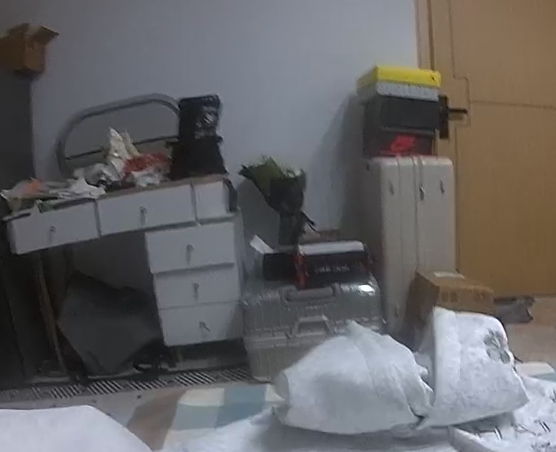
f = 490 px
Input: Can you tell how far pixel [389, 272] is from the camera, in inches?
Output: 68.5
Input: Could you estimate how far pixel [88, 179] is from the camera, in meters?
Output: 1.885
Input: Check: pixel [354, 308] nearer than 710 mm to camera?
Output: no
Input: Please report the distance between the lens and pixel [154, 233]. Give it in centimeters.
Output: 177.9
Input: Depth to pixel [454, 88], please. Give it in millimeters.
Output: 2128
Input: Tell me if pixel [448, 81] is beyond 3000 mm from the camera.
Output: no
